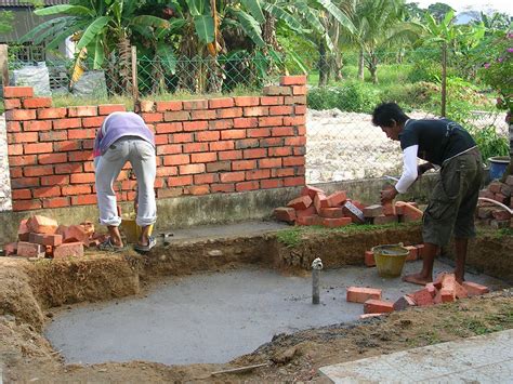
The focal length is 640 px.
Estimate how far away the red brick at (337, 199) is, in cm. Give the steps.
Edge pixels: (326, 198), (346, 198)
True span ≈ 21.5 cm
Apparent span = 346 − 326 = 20 px
Depth = focal length × true span / apparent span = 640 × 21.5 / 20 = 688.0 cm
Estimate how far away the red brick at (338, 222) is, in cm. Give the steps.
Edge pixels: (321, 223), (351, 221)
True span ≈ 31.3 cm
Apparent span = √((351 − 321)² + (223 − 221)²) = 30 px
Depth = focal length × true span / apparent span = 640 × 31.3 / 30 = 667.7 cm
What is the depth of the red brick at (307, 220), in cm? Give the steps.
Edge pixels: (295, 221), (320, 219)
True span ≈ 26.5 cm
Apparent span = √((320 − 295)² + (221 − 219)²) = 25 px
Depth = focal length × true span / apparent span = 640 × 26.5 / 25 = 678.4 cm
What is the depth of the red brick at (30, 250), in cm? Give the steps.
Edge pixels: (16, 248), (45, 252)
True span ≈ 25.4 cm
Apparent span = √((45 − 16)² + (252 − 248)²) = 29 px
Depth = focal length × true span / apparent span = 640 × 25.4 / 29 = 560.6 cm
